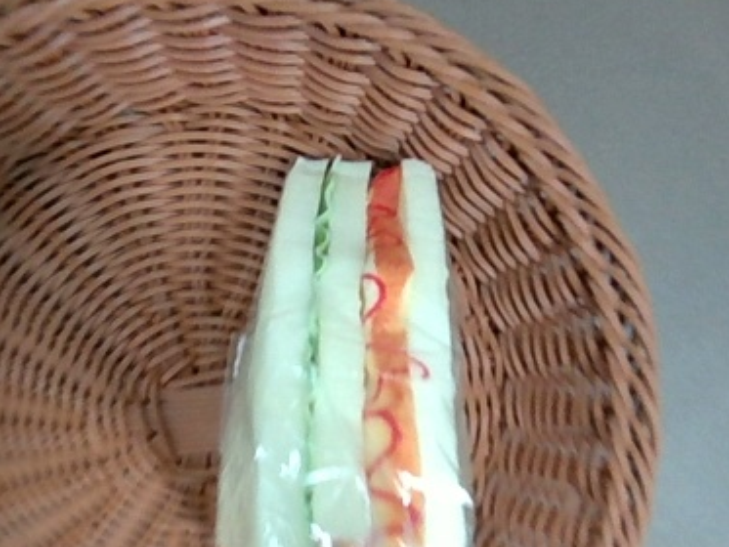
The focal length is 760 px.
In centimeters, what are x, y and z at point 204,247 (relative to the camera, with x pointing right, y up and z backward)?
(-5.6, 0.9, -26.4)

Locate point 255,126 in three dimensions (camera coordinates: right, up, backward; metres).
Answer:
(-0.038, 0.050, -0.264)

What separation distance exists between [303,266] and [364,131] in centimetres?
6.7

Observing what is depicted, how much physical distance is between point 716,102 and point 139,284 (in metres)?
0.218

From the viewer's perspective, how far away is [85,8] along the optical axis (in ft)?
0.710

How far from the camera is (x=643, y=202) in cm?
29.6

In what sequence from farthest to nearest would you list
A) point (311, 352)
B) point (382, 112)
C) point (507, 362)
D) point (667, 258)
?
point (667, 258), point (507, 362), point (382, 112), point (311, 352)

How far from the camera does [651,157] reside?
295 mm

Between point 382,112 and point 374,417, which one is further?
point 382,112

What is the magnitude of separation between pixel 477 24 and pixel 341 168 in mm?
78

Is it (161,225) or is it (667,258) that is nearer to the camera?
(161,225)

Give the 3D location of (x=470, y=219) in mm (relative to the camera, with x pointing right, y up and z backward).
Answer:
(35, 18, -266)

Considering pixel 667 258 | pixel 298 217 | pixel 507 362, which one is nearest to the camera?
pixel 298 217

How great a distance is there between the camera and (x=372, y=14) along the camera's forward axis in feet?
0.743

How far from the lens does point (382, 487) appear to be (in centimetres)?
16.8

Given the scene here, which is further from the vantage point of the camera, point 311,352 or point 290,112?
point 290,112

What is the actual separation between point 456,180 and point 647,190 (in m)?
0.083

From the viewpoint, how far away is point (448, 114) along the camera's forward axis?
240mm

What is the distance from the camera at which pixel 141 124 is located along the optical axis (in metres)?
0.258

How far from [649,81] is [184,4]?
168 mm

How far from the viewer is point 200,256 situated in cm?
26.4

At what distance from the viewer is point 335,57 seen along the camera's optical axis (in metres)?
0.236

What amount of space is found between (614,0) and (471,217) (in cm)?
9.5
